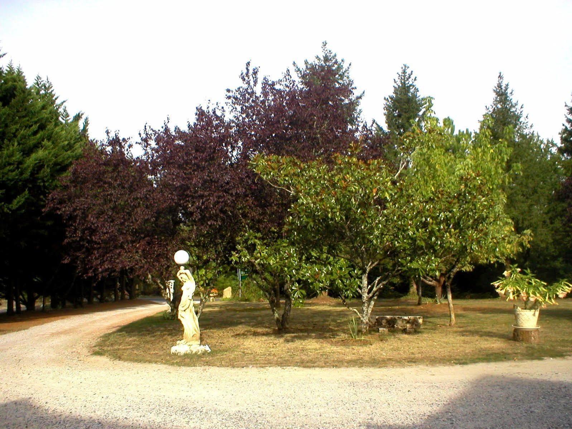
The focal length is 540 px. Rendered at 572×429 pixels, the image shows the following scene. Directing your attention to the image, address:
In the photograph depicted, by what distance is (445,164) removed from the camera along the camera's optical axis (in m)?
16.3

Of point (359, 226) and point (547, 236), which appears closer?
point (359, 226)

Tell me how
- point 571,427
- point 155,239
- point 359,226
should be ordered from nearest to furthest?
point 571,427 → point 359,226 → point 155,239

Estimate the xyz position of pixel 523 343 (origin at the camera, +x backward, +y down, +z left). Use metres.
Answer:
(-11.06, 2.66, -4.86)

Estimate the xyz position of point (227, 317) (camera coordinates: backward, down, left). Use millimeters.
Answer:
(-20391, 3893, 2193)

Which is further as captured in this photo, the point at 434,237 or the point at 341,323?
the point at 341,323

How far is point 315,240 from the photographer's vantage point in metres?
12.2

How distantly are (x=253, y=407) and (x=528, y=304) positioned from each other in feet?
24.8

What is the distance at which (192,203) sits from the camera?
39.8 feet

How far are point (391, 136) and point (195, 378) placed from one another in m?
10.7

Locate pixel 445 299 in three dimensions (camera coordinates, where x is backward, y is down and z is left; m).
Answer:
(-29.90, 4.72, -8.86)

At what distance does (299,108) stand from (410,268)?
15.0 feet

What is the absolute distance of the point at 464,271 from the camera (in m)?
33.1

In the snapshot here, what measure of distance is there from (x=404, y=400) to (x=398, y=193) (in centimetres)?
577

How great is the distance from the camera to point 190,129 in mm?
12915

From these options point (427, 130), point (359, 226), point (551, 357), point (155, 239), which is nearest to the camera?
point (551, 357)

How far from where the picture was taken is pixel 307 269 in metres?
10.9

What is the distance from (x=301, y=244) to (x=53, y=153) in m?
13.1

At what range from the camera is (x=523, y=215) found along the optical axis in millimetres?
32214

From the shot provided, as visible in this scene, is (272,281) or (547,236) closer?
(272,281)

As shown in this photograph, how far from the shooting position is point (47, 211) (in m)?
18.0

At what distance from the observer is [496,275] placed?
32996 mm

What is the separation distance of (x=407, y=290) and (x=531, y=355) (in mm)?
26505
